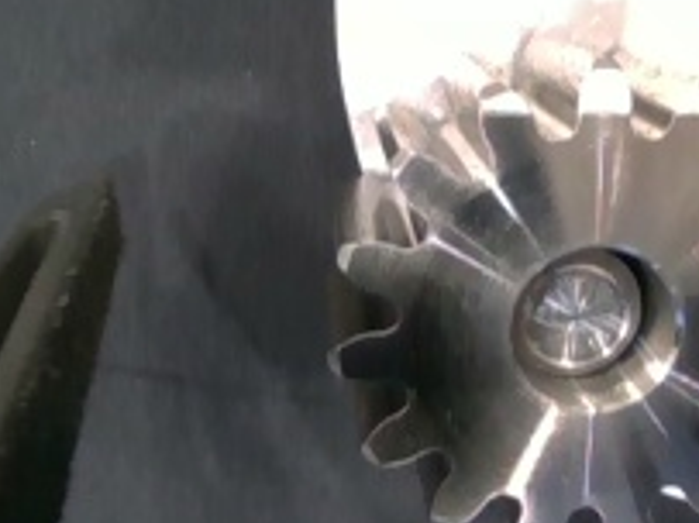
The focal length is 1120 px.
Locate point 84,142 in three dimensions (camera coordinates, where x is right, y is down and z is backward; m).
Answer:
(-0.033, -0.015, -0.141)

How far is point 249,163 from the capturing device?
14.2 cm

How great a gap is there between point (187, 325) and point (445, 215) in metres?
0.053

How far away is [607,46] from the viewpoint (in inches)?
5.26

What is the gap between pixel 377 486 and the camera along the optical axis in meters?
0.156

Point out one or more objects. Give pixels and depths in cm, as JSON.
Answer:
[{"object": "larger gear", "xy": [573, 325], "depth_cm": 10.9}]

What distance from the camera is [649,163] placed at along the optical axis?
0.338 feet

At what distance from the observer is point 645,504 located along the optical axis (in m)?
0.111

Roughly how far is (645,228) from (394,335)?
0.026m

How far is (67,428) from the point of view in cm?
10.5

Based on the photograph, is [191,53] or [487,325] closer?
[487,325]

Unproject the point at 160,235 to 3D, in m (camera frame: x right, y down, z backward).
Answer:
(-0.024, -0.003, -0.145)

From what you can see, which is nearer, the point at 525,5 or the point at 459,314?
the point at 459,314

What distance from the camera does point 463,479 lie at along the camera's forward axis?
0.366 ft

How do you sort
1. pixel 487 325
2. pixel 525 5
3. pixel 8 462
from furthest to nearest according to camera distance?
pixel 525 5
pixel 487 325
pixel 8 462

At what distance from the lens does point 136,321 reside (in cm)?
14.8

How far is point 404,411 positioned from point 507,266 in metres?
0.018
